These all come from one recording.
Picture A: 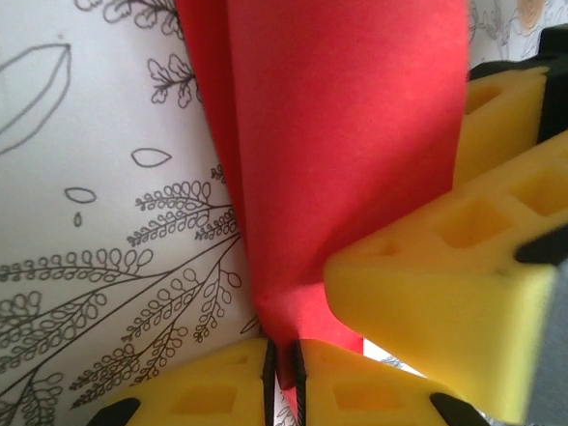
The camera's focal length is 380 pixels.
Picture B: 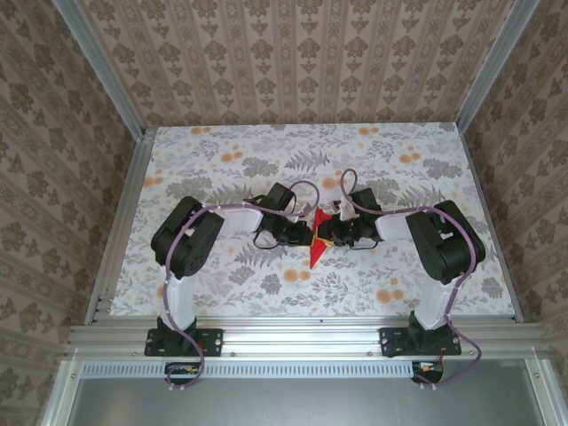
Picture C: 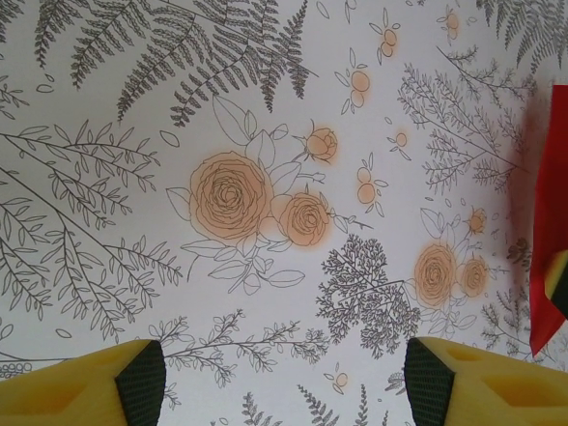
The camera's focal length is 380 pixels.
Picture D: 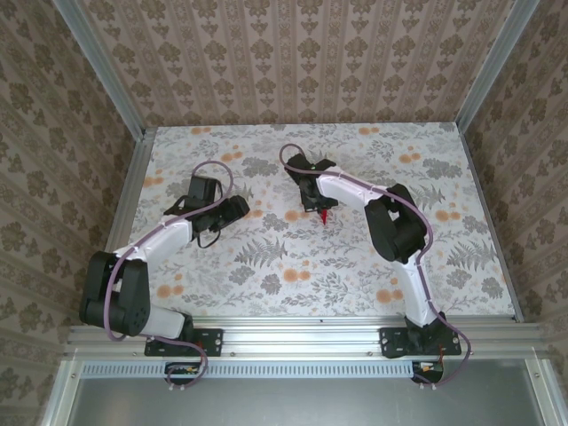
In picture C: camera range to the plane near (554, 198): 10.8 inches
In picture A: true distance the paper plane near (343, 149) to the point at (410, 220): 0.7 inches
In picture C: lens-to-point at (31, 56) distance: 5.1 inches
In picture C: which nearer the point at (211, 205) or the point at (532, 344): the point at (211, 205)
